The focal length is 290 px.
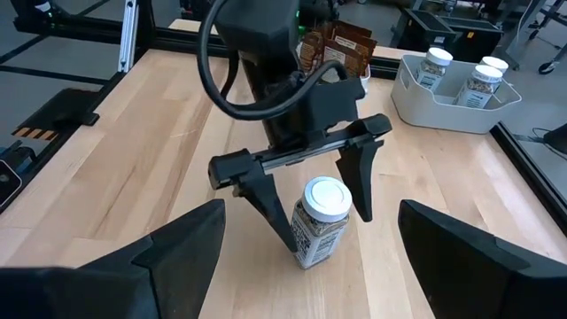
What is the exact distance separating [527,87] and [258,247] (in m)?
3.394

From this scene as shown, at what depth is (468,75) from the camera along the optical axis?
0.584m

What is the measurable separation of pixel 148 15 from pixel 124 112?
249 mm

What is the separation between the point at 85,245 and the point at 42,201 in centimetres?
9.1

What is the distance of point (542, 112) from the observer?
7.752 feet

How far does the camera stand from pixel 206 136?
455 mm

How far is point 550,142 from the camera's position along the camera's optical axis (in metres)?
2.054

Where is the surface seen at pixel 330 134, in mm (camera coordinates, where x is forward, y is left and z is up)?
(286, -46, 26)

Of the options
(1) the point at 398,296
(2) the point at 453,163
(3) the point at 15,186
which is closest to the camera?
(1) the point at 398,296

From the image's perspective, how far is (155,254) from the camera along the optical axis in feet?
0.210

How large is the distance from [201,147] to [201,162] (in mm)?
31

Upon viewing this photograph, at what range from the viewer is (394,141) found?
0.502m

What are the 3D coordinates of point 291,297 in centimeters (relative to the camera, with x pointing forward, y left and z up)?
(29.7, -0.7, -14.2)

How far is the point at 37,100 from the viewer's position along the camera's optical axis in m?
1.758

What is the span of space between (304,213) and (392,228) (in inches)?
6.40

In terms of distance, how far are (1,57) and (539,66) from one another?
4.898m

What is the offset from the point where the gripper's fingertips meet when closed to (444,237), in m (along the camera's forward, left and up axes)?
(-0.030, -0.034, -0.003)

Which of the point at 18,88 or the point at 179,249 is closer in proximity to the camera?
the point at 179,249

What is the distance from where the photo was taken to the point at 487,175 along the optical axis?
464 mm

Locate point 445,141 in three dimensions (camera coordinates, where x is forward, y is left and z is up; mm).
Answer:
(519, -294, 35)

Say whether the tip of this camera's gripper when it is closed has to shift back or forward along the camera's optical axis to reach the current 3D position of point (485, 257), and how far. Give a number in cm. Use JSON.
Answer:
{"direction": "back", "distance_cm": 4.4}

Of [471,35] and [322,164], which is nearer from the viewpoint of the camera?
[322,164]

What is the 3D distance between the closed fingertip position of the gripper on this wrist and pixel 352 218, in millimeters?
285

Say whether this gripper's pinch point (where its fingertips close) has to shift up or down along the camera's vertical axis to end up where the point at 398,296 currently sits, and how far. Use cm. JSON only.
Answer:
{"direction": "down", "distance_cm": 12.9}

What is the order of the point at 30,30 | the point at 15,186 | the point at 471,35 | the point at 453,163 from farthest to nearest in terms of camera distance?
the point at 471,35
the point at 30,30
the point at 453,163
the point at 15,186

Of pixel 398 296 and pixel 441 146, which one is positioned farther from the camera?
pixel 441 146

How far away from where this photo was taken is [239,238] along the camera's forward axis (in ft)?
1.109
